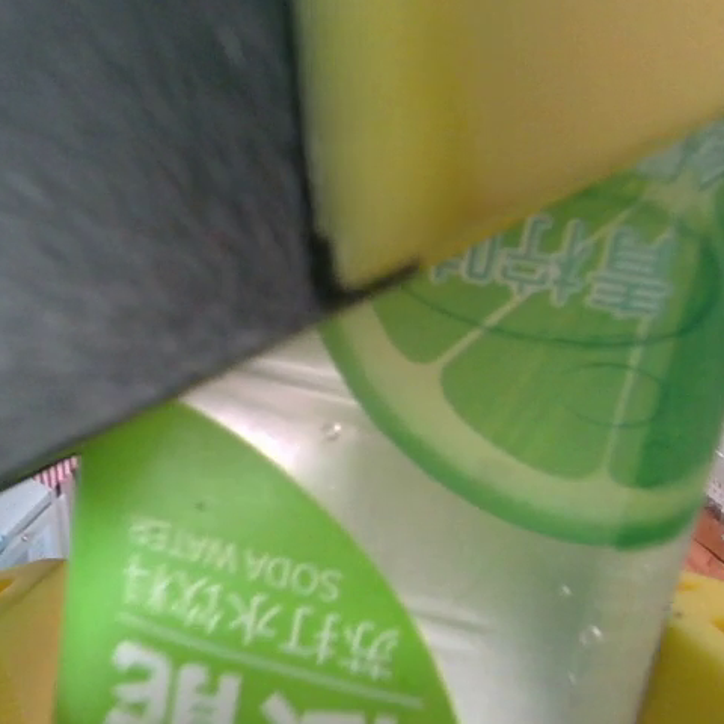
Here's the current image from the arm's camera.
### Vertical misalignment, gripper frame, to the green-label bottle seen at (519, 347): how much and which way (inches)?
2 inches up

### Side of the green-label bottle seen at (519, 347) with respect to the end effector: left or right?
right

